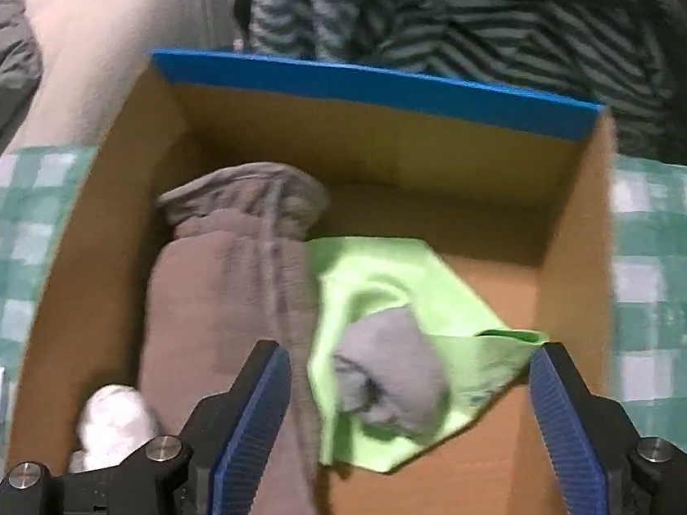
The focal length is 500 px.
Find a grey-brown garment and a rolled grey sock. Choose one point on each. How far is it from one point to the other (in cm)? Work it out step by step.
Grey-brown garment: pixel (220, 308), depth ≈ 22.8 cm
Rolled grey sock: pixel (404, 374), depth ≈ 22.7 cm
Offset in the image plane ≈ 9.3 cm
Depth offset = 22.8 − 22.7 = 0.1 cm
Distance = √(offset in the image plane² + depth offset²) = √(9.3² + 0.1²) = 9.3 cm
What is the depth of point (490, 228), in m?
0.298
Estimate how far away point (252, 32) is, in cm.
41.7
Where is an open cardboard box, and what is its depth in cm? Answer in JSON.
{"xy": [564, 257], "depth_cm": 23.7}
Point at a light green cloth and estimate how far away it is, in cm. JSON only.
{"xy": [378, 291], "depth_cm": 27.9}
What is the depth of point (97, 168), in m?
0.200
